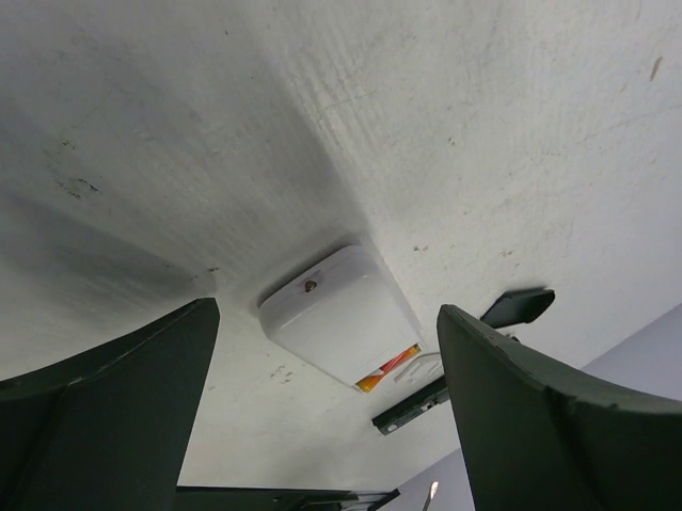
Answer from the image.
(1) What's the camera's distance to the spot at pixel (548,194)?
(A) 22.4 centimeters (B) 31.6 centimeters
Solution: A
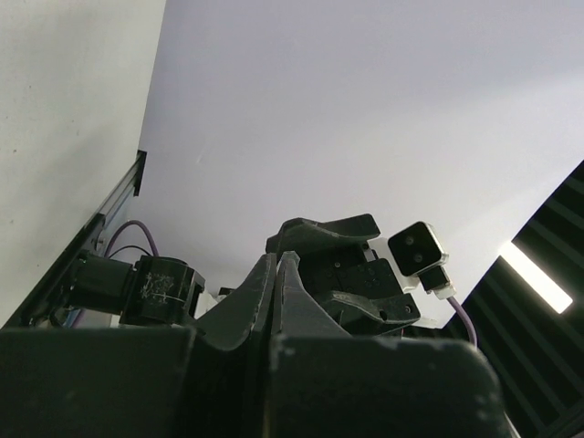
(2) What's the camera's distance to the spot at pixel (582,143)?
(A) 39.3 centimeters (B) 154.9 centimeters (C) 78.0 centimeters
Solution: C
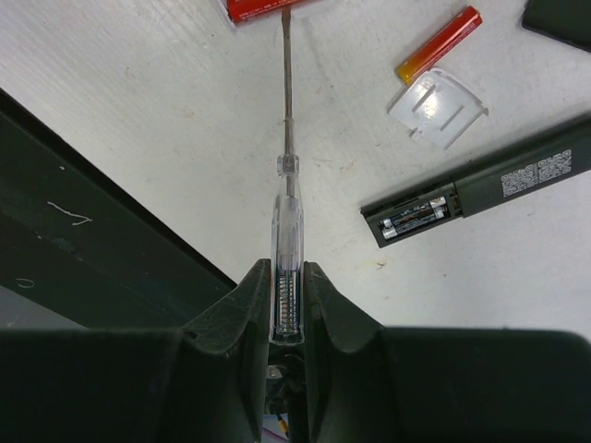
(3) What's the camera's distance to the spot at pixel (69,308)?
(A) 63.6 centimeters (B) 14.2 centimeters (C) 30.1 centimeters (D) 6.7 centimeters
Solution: C
